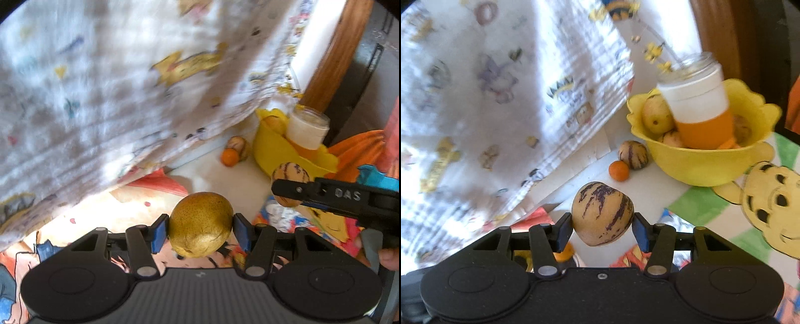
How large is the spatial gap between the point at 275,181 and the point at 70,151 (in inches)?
7.10

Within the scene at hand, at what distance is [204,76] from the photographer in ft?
0.388

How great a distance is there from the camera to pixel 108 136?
8.7cm

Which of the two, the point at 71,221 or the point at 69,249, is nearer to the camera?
the point at 69,249

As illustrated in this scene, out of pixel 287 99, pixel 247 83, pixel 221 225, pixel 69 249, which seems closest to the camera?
pixel 69 249

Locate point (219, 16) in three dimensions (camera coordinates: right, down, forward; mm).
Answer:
(10, -89, 76)

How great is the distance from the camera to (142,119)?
0.325ft

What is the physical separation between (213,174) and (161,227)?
0.668 ft

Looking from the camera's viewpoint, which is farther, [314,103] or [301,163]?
[314,103]

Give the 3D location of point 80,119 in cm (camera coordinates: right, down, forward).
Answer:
(-5.2, -2.3, 6.5)

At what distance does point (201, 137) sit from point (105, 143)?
0.506 feet

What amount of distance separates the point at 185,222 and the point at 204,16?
0.420 feet

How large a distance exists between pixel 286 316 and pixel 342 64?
0.525 metres

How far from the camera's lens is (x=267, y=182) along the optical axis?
0.347 m

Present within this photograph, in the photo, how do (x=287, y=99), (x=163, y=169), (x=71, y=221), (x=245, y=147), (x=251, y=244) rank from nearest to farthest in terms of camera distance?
(x=251, y=244) → (x=71, y=221) → (x=163, y=169) → (x=245, y=147) → (x=287, y=99)

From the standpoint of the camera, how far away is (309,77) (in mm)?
380

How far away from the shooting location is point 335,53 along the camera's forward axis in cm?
29.7

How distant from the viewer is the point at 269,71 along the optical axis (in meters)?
0.248

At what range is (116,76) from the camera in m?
0.064

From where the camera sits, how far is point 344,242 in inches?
12.01

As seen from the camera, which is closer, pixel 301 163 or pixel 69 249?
pixel 69 249

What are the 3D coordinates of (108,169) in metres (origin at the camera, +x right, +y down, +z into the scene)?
(-0.061, -0.002, 0.111)

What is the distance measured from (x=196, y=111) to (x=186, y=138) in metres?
0.035
